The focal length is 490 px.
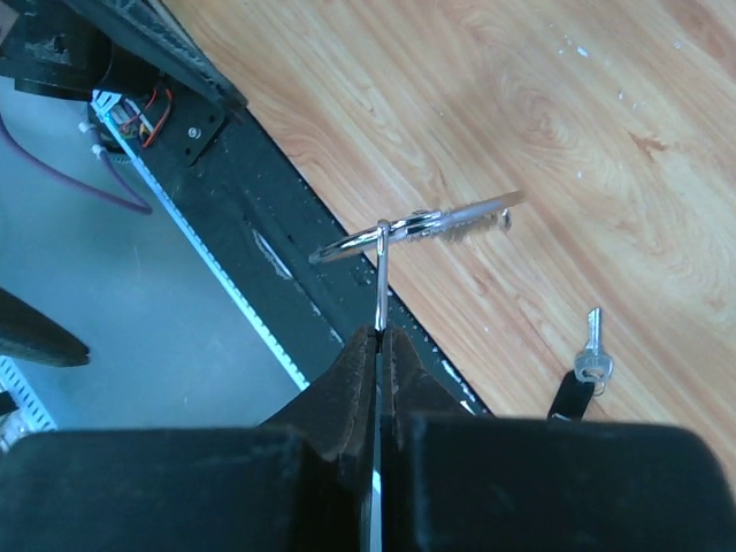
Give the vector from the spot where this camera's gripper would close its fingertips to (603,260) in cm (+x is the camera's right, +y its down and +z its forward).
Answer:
(16.3, -2.8, 18.3)

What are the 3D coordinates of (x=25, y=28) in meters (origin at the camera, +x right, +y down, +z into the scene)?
(-0.226, -0.164, 0.327)

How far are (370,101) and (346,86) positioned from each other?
0.078 ft

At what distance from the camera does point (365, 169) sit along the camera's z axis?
0.391 meters

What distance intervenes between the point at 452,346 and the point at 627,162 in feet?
0.591

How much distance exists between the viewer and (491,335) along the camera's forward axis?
373 mm

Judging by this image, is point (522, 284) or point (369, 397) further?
point (522, 284)

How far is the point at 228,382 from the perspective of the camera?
0.486 meters

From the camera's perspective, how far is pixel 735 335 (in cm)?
30.8

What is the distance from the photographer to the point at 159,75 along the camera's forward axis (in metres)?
0.434

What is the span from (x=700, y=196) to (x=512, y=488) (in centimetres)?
34.3

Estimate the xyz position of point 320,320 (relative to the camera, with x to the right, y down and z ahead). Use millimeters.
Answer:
(-41, 38, 428)

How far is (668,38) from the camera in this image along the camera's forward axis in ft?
0.966

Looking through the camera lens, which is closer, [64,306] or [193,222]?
[193,222]

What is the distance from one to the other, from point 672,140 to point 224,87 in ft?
0.935

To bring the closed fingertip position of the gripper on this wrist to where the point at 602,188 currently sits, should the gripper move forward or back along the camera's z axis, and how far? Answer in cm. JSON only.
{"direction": "forward", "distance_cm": 17.5}

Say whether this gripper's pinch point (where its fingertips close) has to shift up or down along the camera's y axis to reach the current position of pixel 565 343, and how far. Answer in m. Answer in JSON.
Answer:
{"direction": "down", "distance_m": 0.031}

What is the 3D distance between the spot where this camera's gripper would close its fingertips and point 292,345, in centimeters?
30.5

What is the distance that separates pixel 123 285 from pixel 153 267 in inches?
1.97

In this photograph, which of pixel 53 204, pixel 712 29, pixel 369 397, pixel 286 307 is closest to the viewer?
pixel 369 397

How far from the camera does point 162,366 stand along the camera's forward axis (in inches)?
20.38

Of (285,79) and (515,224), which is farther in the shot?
(285,79)

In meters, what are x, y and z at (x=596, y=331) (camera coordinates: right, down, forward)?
(0.160, 0.039, 0.340)

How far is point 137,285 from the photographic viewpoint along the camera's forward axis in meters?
0.513

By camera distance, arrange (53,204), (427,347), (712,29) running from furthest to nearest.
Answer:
(53,204), (427,347), (712,29)

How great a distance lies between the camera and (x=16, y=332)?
13.6cm

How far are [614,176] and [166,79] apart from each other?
380 millimetres
